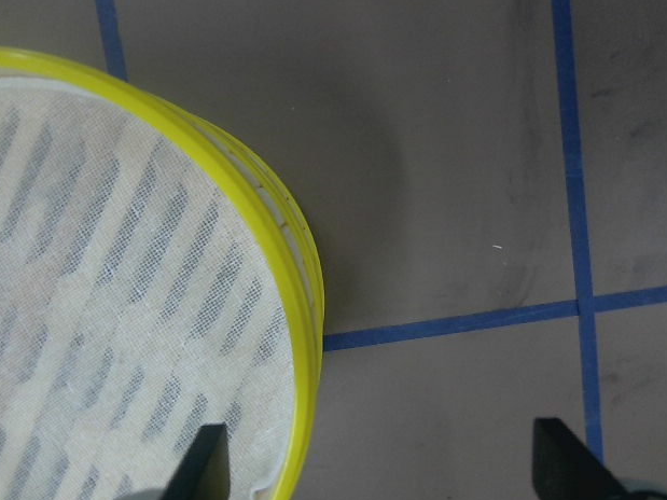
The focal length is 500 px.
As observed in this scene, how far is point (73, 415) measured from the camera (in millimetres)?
207

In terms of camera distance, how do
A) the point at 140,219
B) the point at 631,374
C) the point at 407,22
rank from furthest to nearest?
the point at 631,374 > the point at 407,22 > the point at 140,219

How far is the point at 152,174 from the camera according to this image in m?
0.18

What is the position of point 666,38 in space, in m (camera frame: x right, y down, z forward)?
(0.181, -0.115, 0.263)

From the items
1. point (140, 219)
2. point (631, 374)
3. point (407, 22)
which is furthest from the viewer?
point (631, 374)

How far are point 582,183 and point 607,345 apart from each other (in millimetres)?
97

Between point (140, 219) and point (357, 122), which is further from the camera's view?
point (357, 122)

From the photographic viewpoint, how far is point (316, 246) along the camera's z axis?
0.28m

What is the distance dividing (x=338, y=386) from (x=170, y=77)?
19.8 centimetres

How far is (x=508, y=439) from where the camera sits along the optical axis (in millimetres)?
299

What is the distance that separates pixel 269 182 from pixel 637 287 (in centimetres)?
22.0

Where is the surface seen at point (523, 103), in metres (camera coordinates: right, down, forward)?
(0.104, -0.080, 0.269)

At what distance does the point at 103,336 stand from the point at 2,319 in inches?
1.60

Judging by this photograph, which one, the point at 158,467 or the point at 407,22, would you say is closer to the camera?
the point at 158,467

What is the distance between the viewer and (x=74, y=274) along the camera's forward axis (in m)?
0.20

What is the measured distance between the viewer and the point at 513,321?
288 mm

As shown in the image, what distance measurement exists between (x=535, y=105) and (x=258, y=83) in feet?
0.50

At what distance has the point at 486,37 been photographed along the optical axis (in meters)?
0.26

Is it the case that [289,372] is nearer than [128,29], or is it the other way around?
[289,372]

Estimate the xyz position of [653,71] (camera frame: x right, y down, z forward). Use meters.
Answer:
(0.175, -0.098, 0.266)

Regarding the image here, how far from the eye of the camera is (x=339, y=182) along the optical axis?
0.906 ft

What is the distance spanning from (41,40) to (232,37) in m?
0.10

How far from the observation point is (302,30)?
26.4 centimetres
